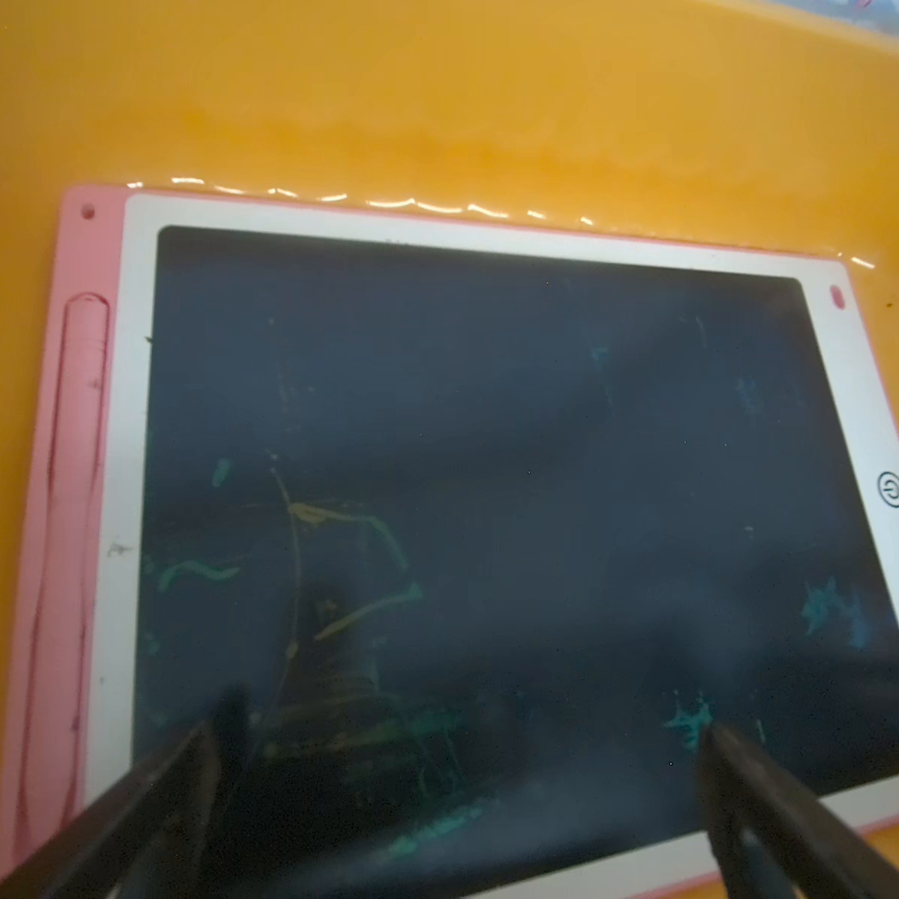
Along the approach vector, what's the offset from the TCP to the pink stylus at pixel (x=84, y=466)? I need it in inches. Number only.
2
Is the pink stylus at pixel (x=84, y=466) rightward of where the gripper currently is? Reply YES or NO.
NO.
